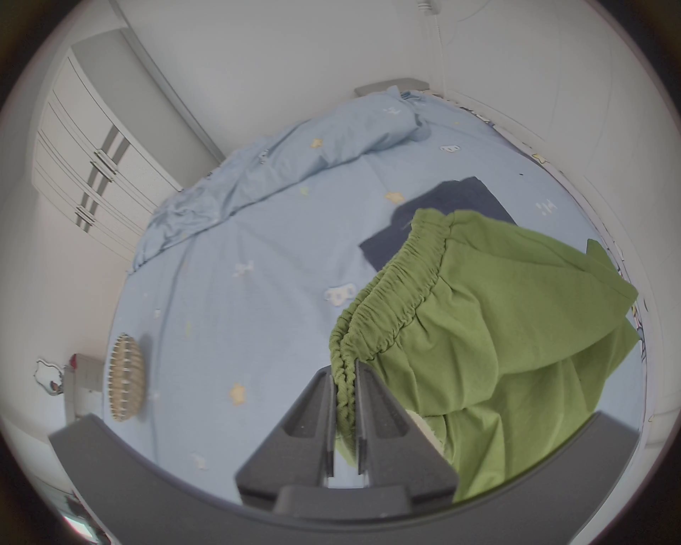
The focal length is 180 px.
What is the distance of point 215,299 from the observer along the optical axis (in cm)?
35.0

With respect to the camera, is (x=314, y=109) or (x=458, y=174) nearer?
(x=458, y=174)

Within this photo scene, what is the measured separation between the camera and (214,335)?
0.31m

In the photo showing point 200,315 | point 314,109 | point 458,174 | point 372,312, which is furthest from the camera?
point 314,109

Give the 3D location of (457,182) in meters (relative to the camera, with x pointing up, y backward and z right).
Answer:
(0.155, -0.260, 0.201)

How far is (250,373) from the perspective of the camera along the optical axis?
9.90 inches

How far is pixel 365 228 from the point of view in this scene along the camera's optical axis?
306 mm

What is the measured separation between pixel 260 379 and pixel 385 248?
27.3 cm

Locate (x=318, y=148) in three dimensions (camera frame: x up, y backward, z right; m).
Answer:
(0.316, -0.411, -0.054)

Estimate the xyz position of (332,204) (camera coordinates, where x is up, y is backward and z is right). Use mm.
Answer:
(140, -363, -15)

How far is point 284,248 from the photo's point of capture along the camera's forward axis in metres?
0.35

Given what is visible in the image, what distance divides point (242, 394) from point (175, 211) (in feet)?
2.48

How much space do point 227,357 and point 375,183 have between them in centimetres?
43.7

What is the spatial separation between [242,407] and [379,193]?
0.45 meters

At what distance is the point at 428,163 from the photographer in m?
0.34

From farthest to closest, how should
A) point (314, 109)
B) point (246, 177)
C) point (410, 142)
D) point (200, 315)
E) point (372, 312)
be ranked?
point (314, 109) → point (246, 177) → point (410, 142) → point (200, 315) → point (372, 312)

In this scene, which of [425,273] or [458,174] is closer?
[425,273]

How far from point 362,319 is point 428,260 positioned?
90mm

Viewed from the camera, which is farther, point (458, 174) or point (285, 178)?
point (285, 178)

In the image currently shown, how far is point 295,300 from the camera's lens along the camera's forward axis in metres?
0.28

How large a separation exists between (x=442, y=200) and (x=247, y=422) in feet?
1.53

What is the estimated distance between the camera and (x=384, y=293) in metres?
0.14

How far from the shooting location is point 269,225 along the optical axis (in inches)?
15.66
